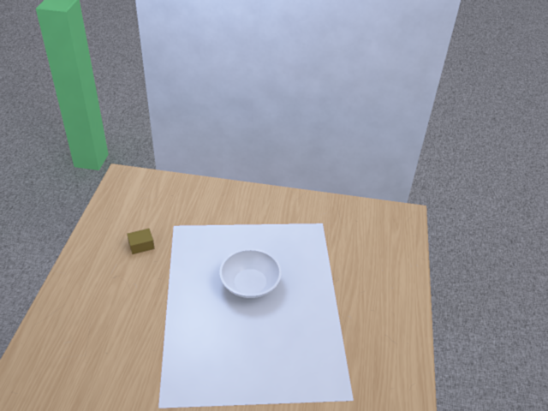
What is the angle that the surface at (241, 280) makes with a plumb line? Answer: 90 deg
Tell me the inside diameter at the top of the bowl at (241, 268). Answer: 9 cm
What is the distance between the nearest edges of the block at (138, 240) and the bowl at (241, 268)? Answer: 13 cm
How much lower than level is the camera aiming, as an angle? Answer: 43 deg
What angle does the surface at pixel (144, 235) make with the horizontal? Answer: 0 deg
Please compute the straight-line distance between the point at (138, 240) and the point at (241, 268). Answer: 18 cm
